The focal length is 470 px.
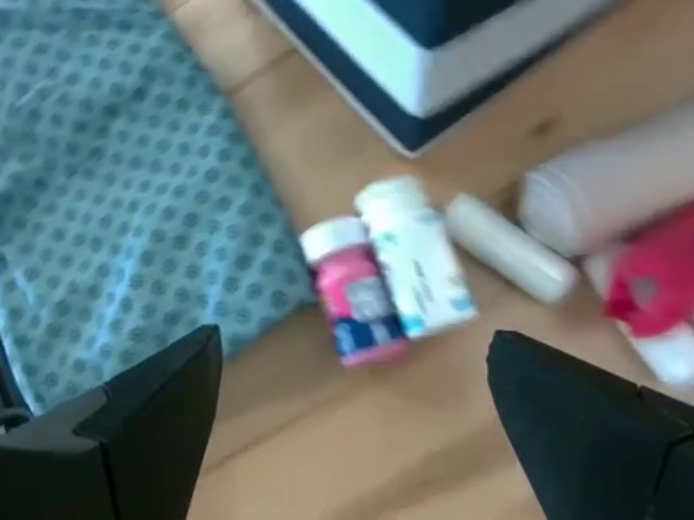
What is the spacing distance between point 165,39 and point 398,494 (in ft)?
1.06

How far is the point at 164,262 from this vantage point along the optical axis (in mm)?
279

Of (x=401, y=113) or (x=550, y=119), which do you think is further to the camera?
(x=550, y=119)

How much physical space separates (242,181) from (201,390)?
212 mm

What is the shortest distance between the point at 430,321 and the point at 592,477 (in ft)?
0.54

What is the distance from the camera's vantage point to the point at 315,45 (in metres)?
0.26

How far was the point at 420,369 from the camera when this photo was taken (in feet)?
0.93

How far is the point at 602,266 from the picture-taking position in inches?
10.26

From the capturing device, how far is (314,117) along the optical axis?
1.036ft

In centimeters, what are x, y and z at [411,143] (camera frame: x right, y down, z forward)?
(3.4, -6.3, 25.7)

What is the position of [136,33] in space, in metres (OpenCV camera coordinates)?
(-0.143, -0.154, 0.307)

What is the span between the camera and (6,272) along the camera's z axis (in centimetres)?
28.8

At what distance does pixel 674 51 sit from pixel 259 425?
0.34 metres

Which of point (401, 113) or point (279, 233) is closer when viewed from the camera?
point (401, 113)

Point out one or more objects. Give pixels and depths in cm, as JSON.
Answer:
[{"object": "small bottles", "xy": [393, 280], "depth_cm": 25.0}]

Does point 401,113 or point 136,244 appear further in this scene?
point 136,244

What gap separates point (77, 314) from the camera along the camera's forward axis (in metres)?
0.28

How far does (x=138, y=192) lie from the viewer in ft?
0.96
